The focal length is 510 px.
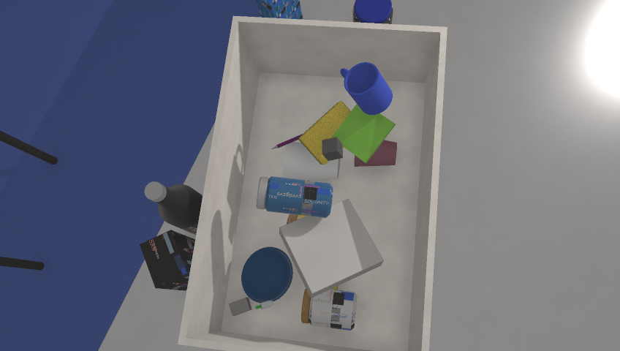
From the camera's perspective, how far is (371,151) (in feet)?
3.08

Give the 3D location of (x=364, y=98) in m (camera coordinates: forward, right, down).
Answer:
(0.896, 0.096, -0.137)

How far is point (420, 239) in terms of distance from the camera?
3.075ft

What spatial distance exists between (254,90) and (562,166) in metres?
0.68

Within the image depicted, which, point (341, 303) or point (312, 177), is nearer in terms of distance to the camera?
point (341, 303)

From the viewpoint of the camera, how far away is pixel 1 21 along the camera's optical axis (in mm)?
2027

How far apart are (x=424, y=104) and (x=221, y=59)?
101.5 cm

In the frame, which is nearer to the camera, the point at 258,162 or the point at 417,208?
the point at 417,208

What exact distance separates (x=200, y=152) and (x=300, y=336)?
45.4cm

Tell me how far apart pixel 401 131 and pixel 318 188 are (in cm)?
30.9

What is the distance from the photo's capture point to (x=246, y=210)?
109.2 cm

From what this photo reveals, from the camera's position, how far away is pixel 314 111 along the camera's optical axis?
113.3 cm

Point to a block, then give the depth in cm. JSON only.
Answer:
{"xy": [332, 148], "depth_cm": 93.6}

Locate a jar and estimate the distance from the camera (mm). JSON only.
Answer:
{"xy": [330, 309], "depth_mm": 953}

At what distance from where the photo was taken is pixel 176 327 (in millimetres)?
1047

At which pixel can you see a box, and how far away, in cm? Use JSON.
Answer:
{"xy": [330, 248], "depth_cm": 89.9}

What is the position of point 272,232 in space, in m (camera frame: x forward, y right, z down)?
(1.074, -0.080, 0.122)

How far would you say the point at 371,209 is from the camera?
1.07 metres

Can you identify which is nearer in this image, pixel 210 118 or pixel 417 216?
pixel 417 216

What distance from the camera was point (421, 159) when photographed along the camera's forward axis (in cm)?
105.9
